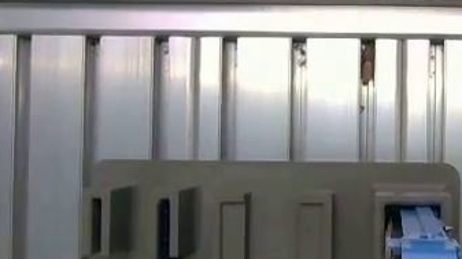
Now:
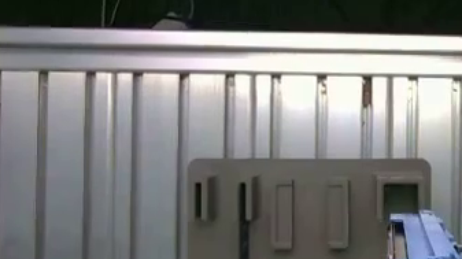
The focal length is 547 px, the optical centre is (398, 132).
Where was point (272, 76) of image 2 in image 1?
[224, 38]
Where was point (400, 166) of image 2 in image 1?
[414, 176]
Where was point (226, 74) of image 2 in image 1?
[156, 37]
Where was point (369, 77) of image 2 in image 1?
[371, 39]
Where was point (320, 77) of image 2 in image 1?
[296, 40]
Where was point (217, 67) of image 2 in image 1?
[142, 26]
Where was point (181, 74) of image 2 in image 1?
[89, 37]
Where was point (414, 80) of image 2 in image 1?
[439, 44]
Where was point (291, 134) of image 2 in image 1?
[252, 127]
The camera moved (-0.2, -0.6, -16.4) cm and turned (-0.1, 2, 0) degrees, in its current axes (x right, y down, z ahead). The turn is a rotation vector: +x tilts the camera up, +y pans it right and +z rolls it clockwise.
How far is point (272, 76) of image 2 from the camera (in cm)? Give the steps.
Same point in image 1: (224, 38)
Lens distortion: small
Corrected for the turn = (224, 38) rotated by (0.1, -2, 0) degrees = (203, 36)
Disparity in x = 203 - 272 = -69 px
Pixels from centre = 203 - 398 = -195 px
Depth = (focal length * move right - pixels from centre * move ahead) / disparity = (547 * (-0.2) - (-195) * (-16.4)) / (-69) = (-109.4 - 3198) / (-69) = -3307.4 / (-69) = 47.9 cm
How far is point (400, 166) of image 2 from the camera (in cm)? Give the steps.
Same point in image 1: (414, 176)
Lens distortion: small
Corrected for the turn = (414, 176) rotated by (0.1, -2, 0) degrees = (395, 175)
Disparity in y = 175 - 166 = 9 px, too small to triangulate
Estimated depth ≈ 46.9 cm
